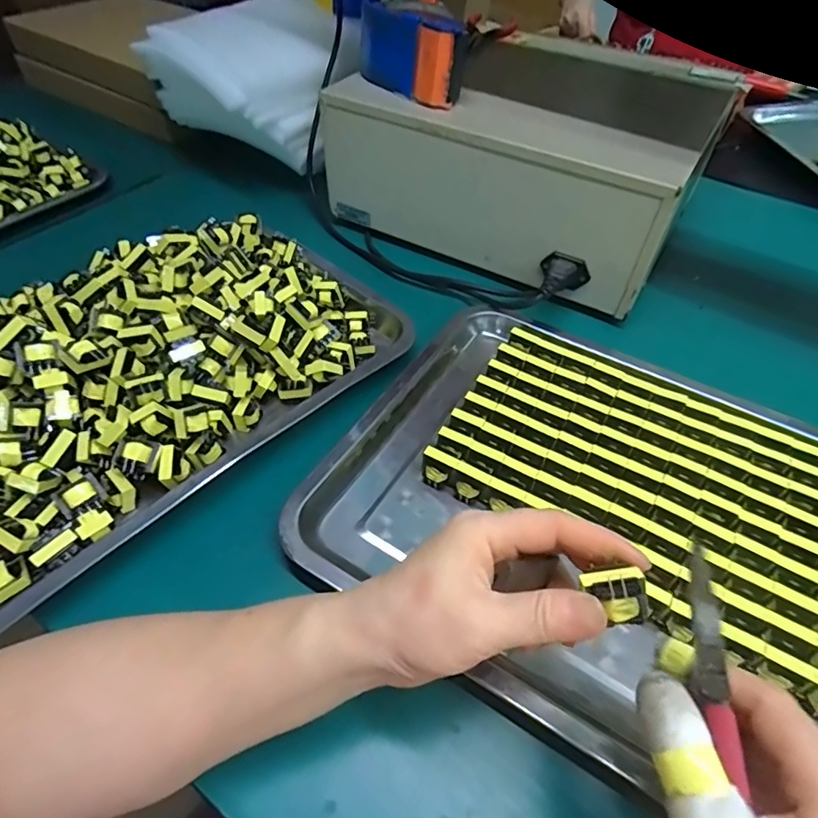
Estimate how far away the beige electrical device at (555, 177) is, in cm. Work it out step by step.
Edge pixels: (327, 86), (679, 212)
Actual span ~ 39.8 cm
Span in pixels = sqrt((679 - 327)**2 + (212 - 86)**2) = 374 px
Focal length ~ 520 px
Distance = focal length * actual span / span in pixels = 520 * 39.8 / 374 = 55.3 cm
